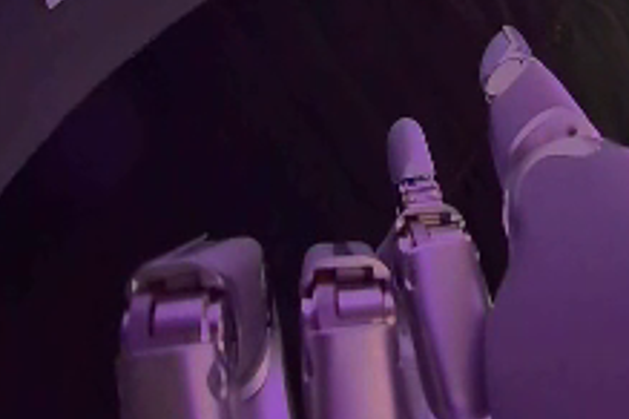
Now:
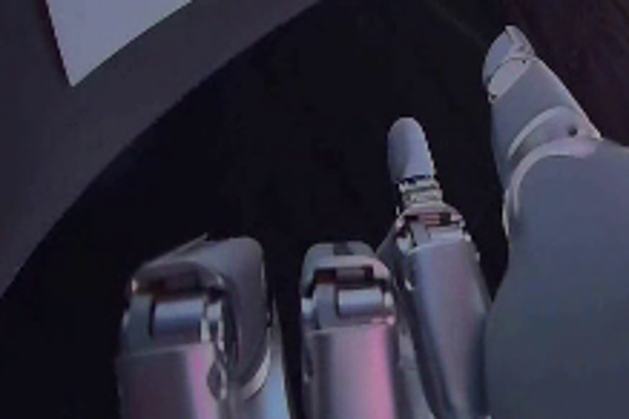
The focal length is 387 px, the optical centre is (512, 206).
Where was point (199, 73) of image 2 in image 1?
[179, 5]
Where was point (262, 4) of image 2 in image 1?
out of view
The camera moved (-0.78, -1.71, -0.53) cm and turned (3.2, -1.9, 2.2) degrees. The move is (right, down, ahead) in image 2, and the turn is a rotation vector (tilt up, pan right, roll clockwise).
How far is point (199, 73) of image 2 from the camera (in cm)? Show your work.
Match in image 1: (179, 5)
Lens distortion: too large to triangulate
Estimated depth ~ 22.6 cm
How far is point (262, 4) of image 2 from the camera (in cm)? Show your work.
Match in image 1: out of view, so can't triangulate
Estimated depth ~ 24.9 cm
